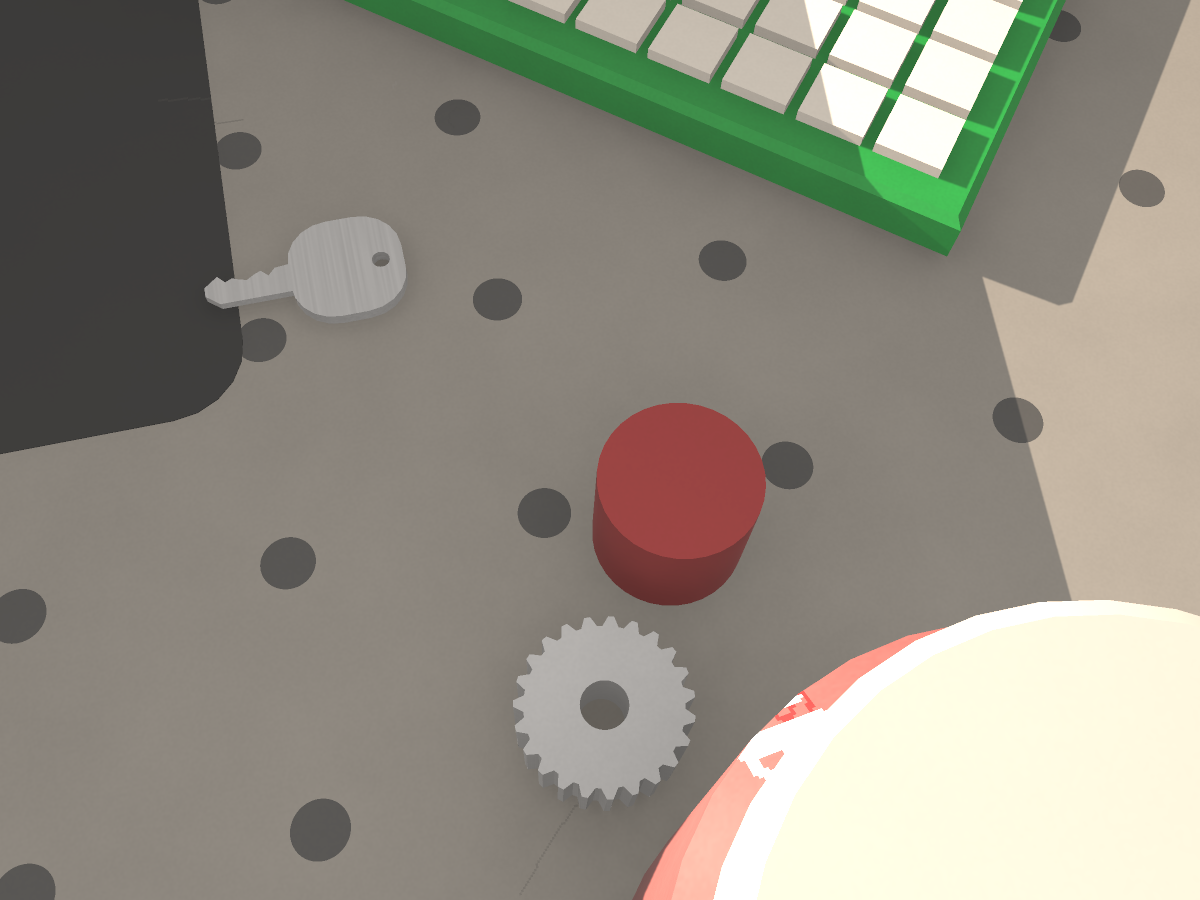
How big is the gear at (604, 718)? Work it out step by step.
Real span ≈ 3.2 cm
Opposite edges: (600, 626), (608, 810)
Span in pixels = √((608 - 600)² + (810 - 626)²) = 184 px
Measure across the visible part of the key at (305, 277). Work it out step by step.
Real span ≈ 4.4 cm
Opposite edges: (205, 296), (403, 259)
Span in pixels = √((403 - 205)² + (296 - 259)²) = 201 px
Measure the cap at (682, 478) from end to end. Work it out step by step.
Real span ≈ 4.0 cm
Opposite edges: (635, 596), (710, 409)
Span in pixels = √((710 - 635)² + (596 - 409)²) = 201 px
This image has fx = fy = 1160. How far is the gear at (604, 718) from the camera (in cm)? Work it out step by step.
Distance from the camera = focal length × real span / span in pixels = 1160 × 3.2 / 184 = 20.2 cm
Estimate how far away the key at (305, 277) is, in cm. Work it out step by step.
Distance from the camera = focal length × real span / span in pixels = 1160 × 4.4 / 201 = 25.4 cm
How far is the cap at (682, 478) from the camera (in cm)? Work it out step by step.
Distance from the camera = focal length × real span / span in pixels = 1160 × 4.0 / 201 = 23.1 cm
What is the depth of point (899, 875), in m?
0.10
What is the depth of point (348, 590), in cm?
23.2
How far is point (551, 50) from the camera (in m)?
0.27
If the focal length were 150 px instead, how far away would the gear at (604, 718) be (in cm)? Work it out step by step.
Distance from the camera = focal length × real span / span in pixels = 150 × 3.2 / 184 = 2.6 cm
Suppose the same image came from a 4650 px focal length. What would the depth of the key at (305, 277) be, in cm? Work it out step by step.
Distance from the camera = focal length × real span / span in pixels = 4650 × 4.4 / 201 = 101.8 cm
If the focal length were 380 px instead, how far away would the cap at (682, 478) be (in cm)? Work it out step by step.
Distance from the camera = focal length × real span / span in pixels = 380 × 4.0 / 201 = 7.6 cm
